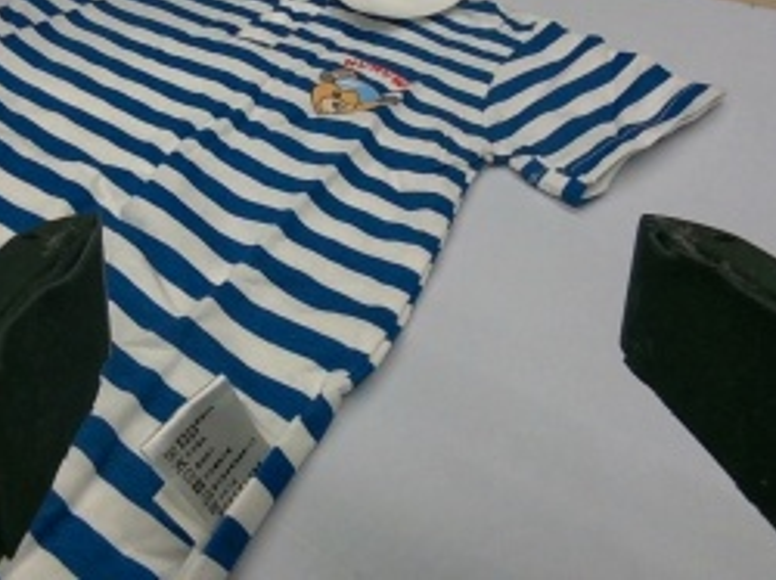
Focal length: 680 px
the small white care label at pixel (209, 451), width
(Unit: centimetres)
2.5 centimetres
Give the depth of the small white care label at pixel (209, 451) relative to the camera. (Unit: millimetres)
152 millimetres
